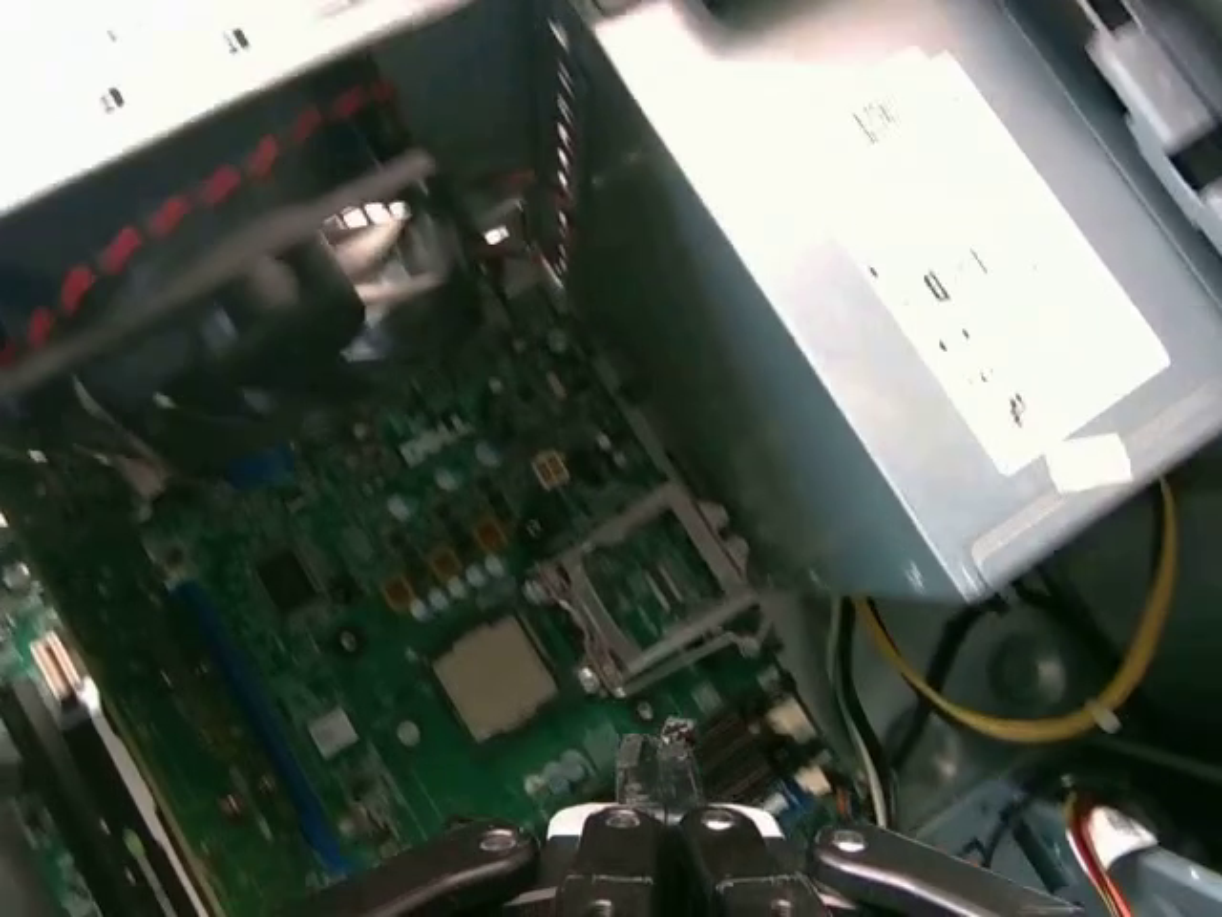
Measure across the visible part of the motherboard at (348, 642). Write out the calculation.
Actual span: about 18.0 cm
Endpoints: (112, 719), (728, 520)
Span in pixels = sqrt((728 - 112)^2 + (719 - 520)^2) = 647 px
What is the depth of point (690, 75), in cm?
14.7
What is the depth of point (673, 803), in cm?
13.0
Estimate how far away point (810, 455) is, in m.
0.164
